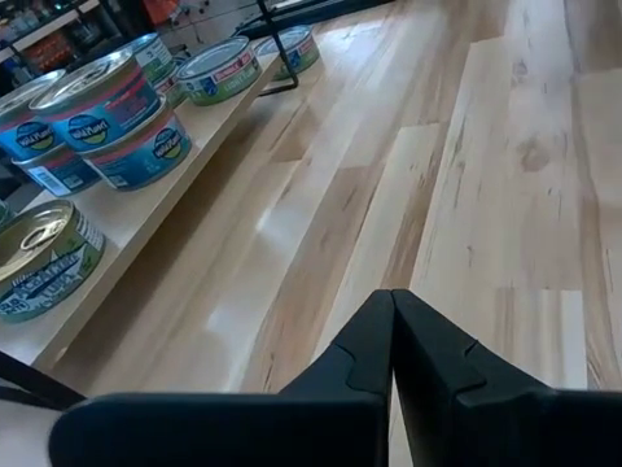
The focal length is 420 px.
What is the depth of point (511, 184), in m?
0.269
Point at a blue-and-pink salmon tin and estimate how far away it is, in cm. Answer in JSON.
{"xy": [101, 101], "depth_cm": 30.2}
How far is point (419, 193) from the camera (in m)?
0.293
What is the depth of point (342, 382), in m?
0.060
